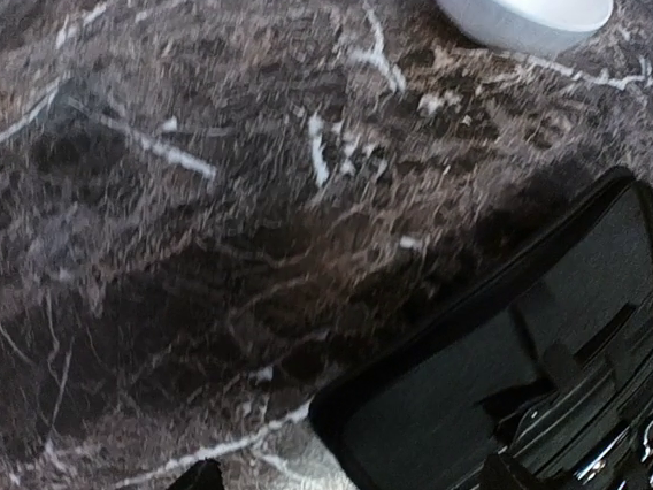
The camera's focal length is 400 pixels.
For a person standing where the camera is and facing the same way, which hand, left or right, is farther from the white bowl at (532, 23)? Left
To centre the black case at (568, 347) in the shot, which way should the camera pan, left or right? Right
